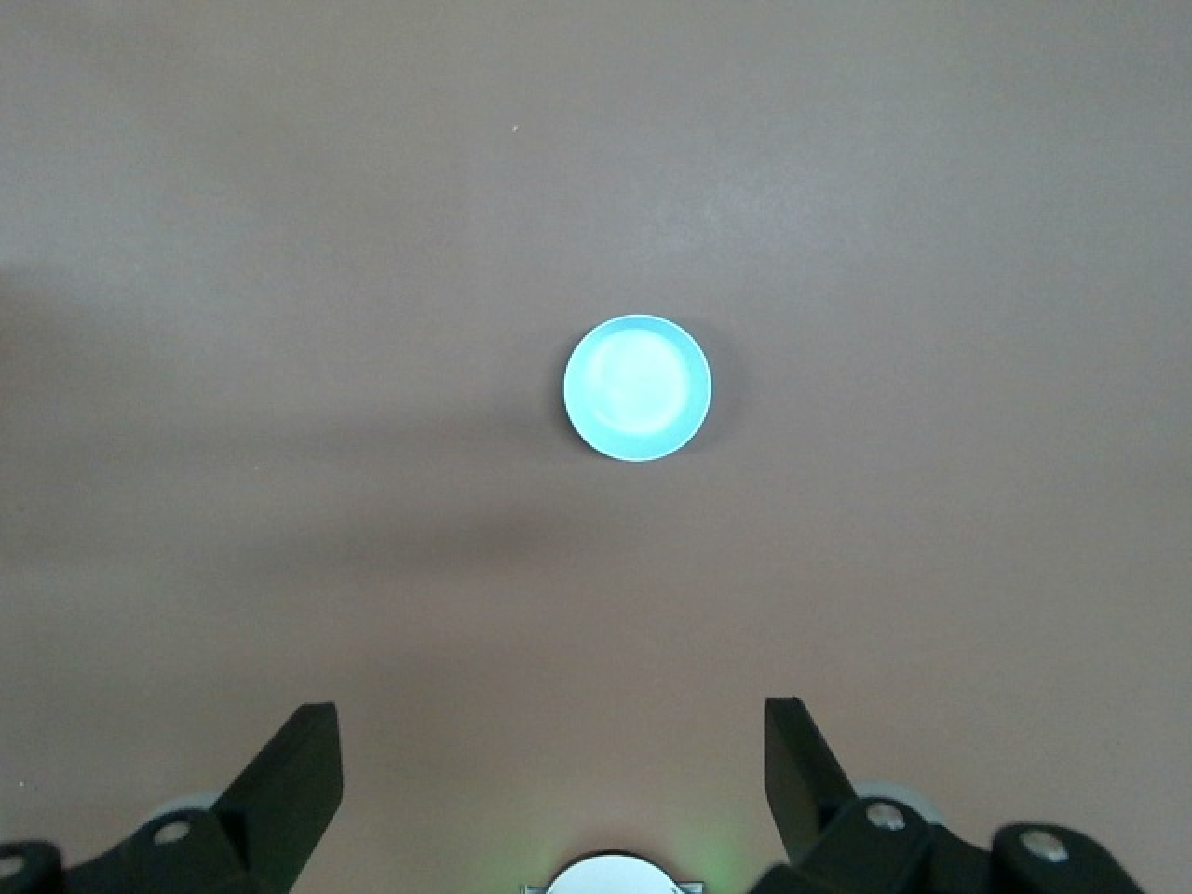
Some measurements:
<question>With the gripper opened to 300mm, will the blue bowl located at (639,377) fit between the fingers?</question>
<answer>yes</answer>
